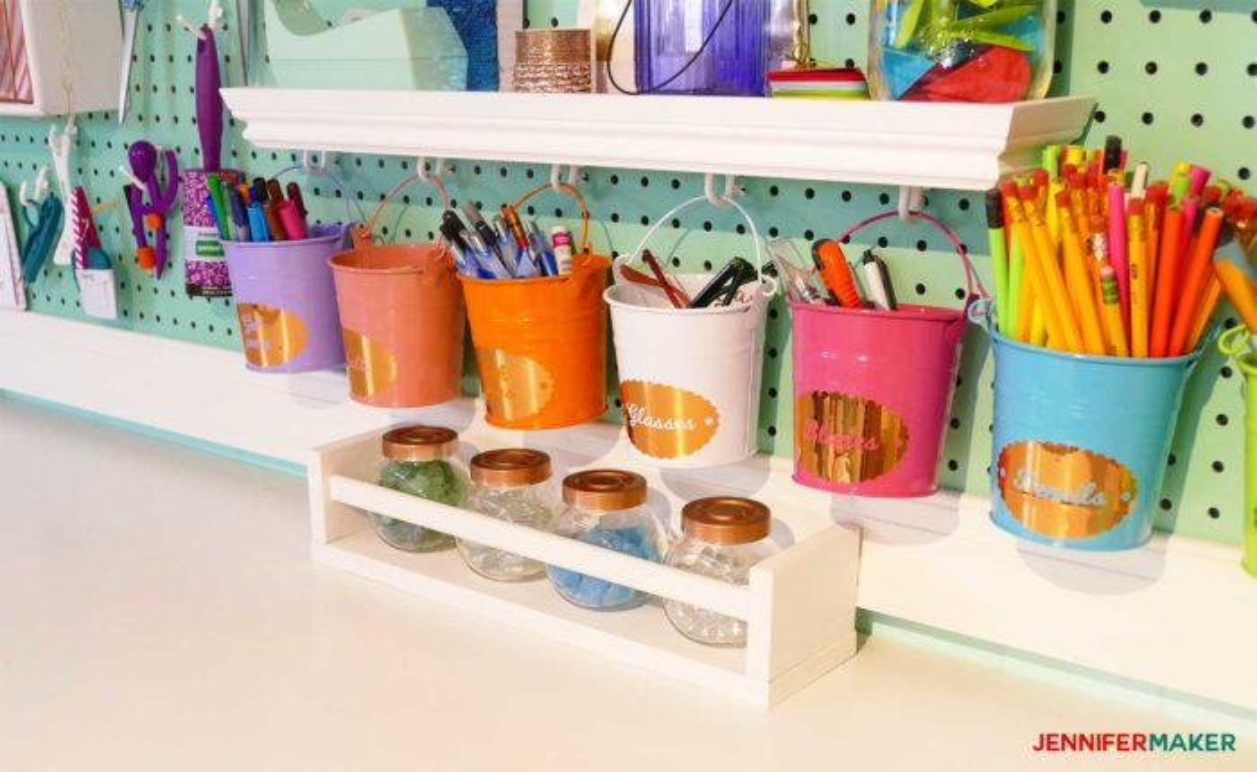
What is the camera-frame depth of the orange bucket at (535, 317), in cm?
114.0
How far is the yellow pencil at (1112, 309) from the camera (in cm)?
83.2
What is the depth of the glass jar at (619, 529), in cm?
111.1
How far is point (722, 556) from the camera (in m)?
1.062
